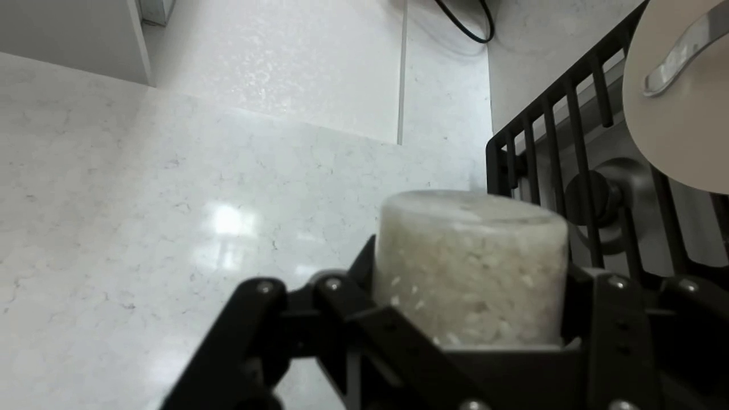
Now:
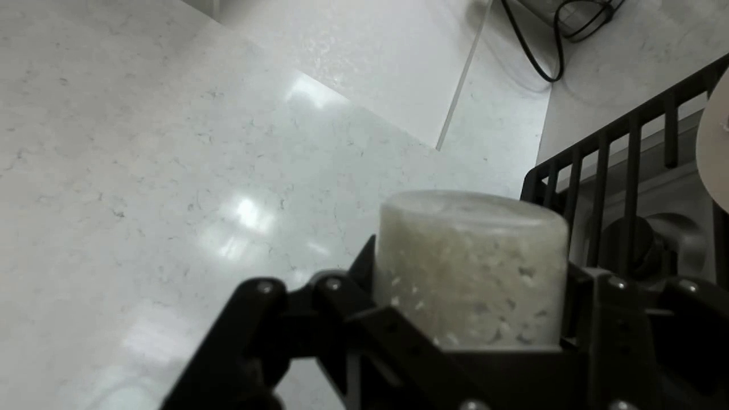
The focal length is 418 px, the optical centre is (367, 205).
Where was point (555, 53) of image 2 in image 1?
[482, 11]
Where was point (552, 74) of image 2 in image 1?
[484, 34]
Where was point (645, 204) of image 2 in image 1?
[593, 152]
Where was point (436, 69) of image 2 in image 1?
[375, 62]
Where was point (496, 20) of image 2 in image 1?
out of view
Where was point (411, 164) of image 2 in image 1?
[379, 166]
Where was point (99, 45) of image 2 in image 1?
[51, 149]
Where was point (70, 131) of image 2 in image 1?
[56, 244]
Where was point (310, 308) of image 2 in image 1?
on the gripper
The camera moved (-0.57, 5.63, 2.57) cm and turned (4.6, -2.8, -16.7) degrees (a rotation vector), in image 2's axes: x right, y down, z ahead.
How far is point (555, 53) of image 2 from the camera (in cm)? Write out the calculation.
In image 1: (482, 11)
Lens distortion: small
Corrected for the turn = (482, 11) rotated by (-4.6, 2.8, 16.7) degrees = (546, 90)
Disparity in y = 90 − 53 = 37 px
Pixels from centre = 90 − 205 = -115 px
Depth = (focal length × move down − pixels from centre × move ahead) ÷ disparity = (418 × 5.63 − (-115) × 2.57) ÷ 37 = (2353.34 − (-295.55)) ÷ 37 = 2648.89 ÷ 37 = 71.6 cm
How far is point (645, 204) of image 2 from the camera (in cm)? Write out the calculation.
In image 1: (593, 152)
Lens distortion: small
Corrected for the turn = (593, 152) rotated by (-4.6, 2.8, 16.7) degrees = (621, 256)
Disparity in y = 256 − 204 = 52 px
Pixels from centre = 256 − 205 = 51 px
Depth = (focal length × move down − pixels from centre × move ahead) ÷ disparity = (418 × 5.63 − 51 × 2.57) ÷ 52 = (2353.34 − 131.07) ÷ 52 = 2222.27 ÷ 52 = 42.7 cm
